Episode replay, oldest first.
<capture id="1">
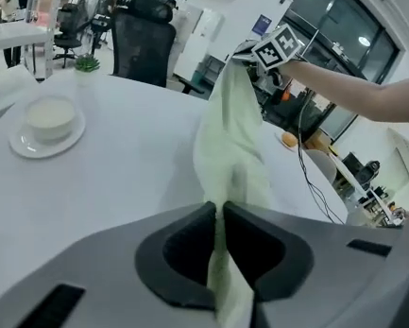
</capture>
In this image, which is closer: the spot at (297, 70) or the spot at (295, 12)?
the spot at (297, 70)
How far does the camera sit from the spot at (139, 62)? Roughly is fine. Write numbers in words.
eight hundred nine millimetres
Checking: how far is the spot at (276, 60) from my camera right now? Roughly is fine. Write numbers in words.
two hundred thirty-six millimetres
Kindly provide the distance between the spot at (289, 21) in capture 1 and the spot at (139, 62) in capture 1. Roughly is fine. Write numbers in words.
three thousand six hundred eight millimetres
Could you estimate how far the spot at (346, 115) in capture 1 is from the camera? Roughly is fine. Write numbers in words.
two thousand eight hundred thirty-five millimetres
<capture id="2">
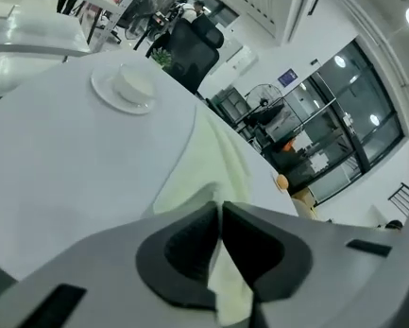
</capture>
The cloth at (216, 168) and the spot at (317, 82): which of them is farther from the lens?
the spot at (317, 82)
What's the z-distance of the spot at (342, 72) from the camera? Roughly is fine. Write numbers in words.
two thousand two hundred twenty-eight millimetres
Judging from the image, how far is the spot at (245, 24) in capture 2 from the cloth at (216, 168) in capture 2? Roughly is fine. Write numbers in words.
four thousand one hundred sixty-six millimetres
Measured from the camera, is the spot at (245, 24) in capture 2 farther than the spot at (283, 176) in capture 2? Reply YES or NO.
YES
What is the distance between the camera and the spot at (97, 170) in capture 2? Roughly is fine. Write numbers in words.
one hundred sixty-eight millimetres
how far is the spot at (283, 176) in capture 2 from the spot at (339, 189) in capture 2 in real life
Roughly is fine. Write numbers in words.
four thousand five hundred eighty-eight millimetres
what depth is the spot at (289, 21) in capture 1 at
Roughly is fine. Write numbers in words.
one thousand eight hundred seventy-five millimetres
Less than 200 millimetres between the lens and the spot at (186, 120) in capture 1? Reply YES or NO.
NO
